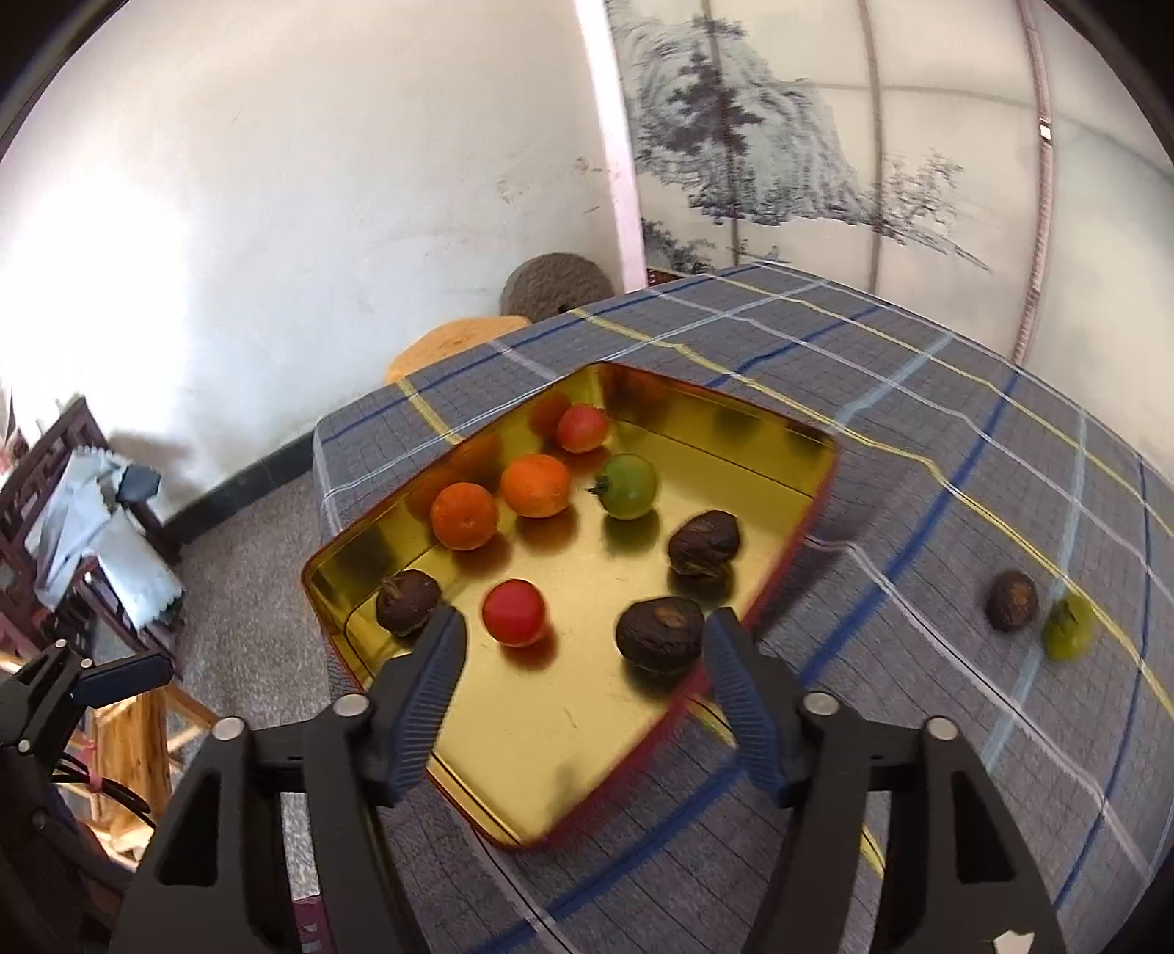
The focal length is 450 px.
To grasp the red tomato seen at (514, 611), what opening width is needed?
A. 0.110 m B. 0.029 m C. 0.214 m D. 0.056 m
B
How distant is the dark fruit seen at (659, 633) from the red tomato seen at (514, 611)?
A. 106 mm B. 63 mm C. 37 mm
B
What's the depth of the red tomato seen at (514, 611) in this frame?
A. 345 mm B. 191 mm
B
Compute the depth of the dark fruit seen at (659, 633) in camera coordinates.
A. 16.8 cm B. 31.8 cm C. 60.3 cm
A
